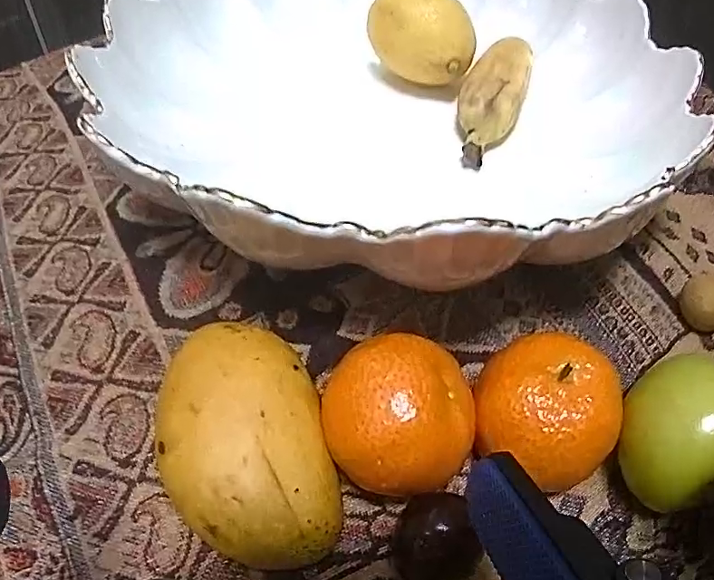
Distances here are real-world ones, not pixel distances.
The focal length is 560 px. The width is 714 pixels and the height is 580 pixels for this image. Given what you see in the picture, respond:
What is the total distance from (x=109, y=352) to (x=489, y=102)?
0.641 feet

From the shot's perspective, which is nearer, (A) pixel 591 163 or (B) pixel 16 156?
(A) pixel 591 163

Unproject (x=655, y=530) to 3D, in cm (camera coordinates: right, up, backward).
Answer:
(10.0, -7.4, -14.9)

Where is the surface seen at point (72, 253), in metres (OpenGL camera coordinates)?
(-0.122, 0.016, -0.218)

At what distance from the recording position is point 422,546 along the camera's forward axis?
0.132 meters

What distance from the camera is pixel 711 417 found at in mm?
132

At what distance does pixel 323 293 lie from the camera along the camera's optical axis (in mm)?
208

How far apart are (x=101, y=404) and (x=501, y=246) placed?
13.9 cm

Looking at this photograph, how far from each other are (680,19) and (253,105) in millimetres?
351

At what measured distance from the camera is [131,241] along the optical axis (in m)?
0.222

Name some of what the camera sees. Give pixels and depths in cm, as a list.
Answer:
- yellow mango (246,444): 13.8 cm
- small speckled banana (495,95): 24.4 cm
- green apple (689,432): 13.2 cm
- yellow lemon (419,32): 25.5 cm
- wide ceramic bowl (246,109): 27.0 cm

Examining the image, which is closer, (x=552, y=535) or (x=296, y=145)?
(x=552, y=535)

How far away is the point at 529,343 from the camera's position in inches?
6.16

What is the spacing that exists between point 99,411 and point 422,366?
110mm

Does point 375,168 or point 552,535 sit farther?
point 375,168

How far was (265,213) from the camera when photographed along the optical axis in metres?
0.138

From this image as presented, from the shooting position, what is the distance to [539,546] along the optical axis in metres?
0.083

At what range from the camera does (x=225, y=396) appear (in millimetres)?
144
